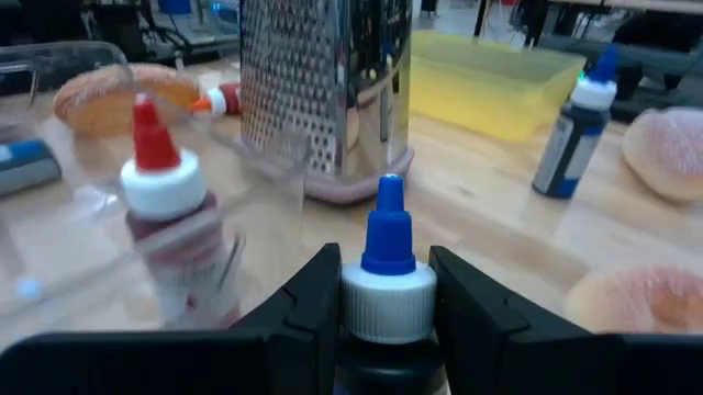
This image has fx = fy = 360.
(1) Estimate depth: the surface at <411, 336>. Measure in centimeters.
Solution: About 8.4 cm.
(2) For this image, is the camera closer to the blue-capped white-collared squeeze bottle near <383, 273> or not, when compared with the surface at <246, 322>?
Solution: Nope.
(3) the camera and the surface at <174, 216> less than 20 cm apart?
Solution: Yep.
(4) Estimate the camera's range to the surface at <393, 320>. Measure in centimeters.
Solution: About 8.3 cm.
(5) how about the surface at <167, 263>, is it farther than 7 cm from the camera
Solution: Yep.
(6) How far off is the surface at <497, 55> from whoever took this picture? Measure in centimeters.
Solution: About 53.8 cm.
